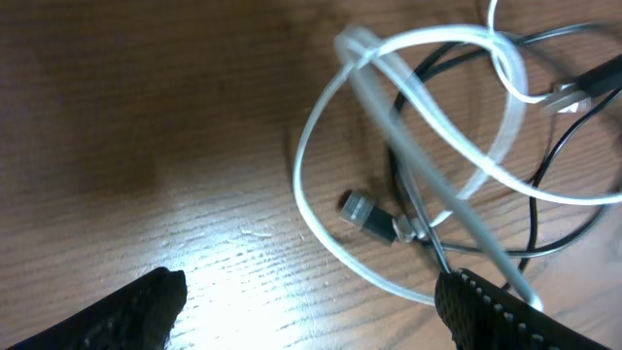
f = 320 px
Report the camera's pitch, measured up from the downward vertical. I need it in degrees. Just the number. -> 22
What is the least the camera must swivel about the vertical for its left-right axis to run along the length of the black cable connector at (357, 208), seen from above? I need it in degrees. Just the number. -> 34
